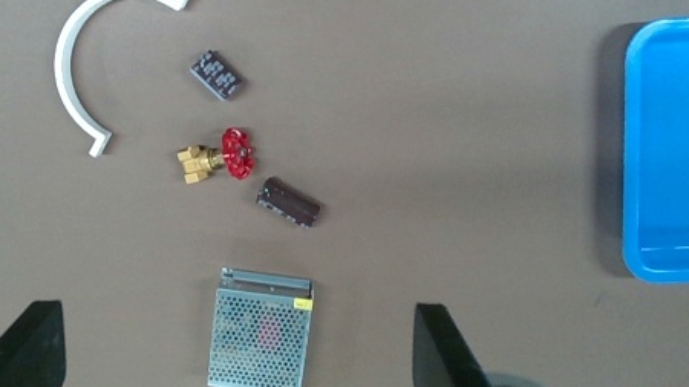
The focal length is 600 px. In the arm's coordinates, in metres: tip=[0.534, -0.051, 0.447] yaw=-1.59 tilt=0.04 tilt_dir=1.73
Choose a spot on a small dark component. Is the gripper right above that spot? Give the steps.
Small dark component: at (276, 196)
Going straight down, the gripper lands at: (282, 130)
Offset right in the picture ≈ -0.007 m
Offset up in the picture ≈ -0.065 m
Picture right, in the arm's axes = (cos(yaw), sin(yaw)) = (cos(-1.59), sin(-1.59)) = (-0.019, -1.000)
Picture up, in the arm's axes = (-sin(yaw), cos(yaw)) = (1.000, -0.019)
Move = offset right * picture right + offset up * picture up = -0.007 * (-0.019, -1.000) + (-0.065) * (1.000, -0.019) = (-0.065, 0.008) m
New position = tip + move = (0.534, -0.051) + (-0.065, 0.008) = (0.469, -0.043) m
Length of the move = sqrt((-0.065)^2 + 0.008^2) = 0.065 m
Lined up (within 0.02 m)? 0.065 >= 0.02, so no
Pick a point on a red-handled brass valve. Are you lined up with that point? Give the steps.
Red-handled brass valve: at (235, 155)
Going straight down, the gripper lands at: (282, 130)
Offset right in the picture ≈ -0.045 m
Offset up in the picture ≈ -0.018 m
Picture right, in the arm's axes = (cos(yaw), sin(yaw)) = (cos(-1.59), sin(-1.59)) = (-0.019, -1.000)
Picture up, in the arm's axes = (-sin(yaw), cos(yaw)) = (1.000, -0.019)
Move = offset right * picture right + offset up * picture up = -0.045 * (-0.019, -1.000) + (-0.018) * (1.000, -0.019) = (-0.017, 0.045) m
New position = tip + move = (0.534, -0.051) + (-0.017, 0.045) = (0.517, -0.006) m
Length of the move = sqrt((-0.017)^2 + 0.045^2) = 0.048 m
Lined up (within 0.02 m)? 0.048 >= 0.02, so no
